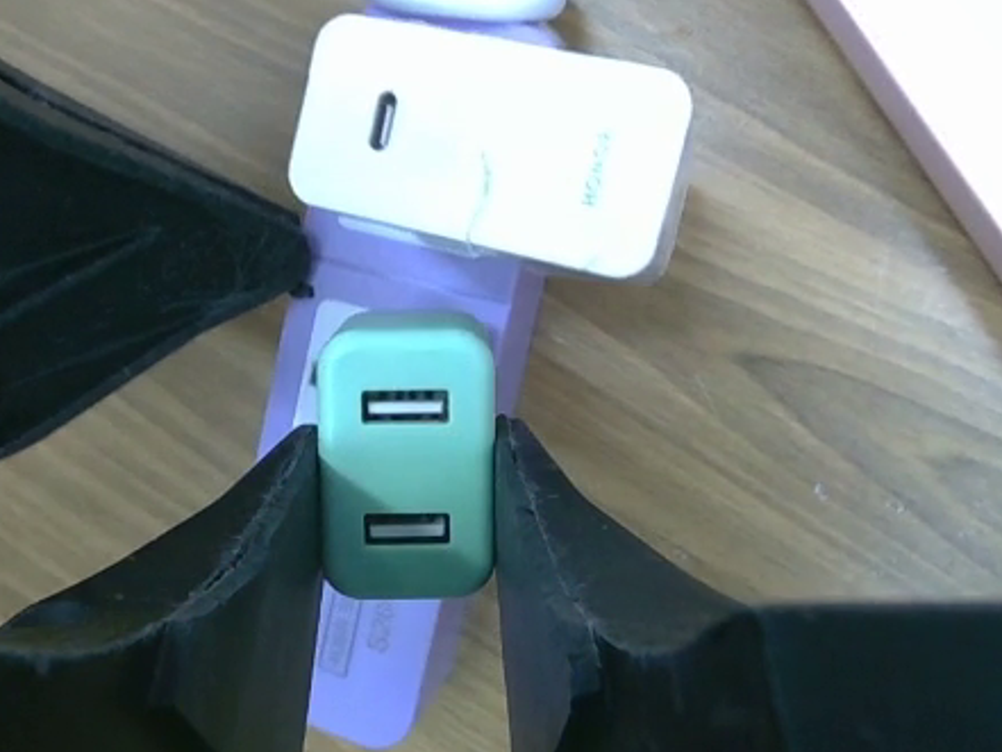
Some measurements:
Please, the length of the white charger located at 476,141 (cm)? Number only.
5.7
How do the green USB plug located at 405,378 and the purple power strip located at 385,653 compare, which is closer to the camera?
green USB plug
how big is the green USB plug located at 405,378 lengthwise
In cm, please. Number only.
4.3
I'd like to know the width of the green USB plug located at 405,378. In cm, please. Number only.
2.5
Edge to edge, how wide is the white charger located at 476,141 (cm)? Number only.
2.9
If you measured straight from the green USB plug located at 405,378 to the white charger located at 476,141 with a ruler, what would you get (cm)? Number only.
3.6
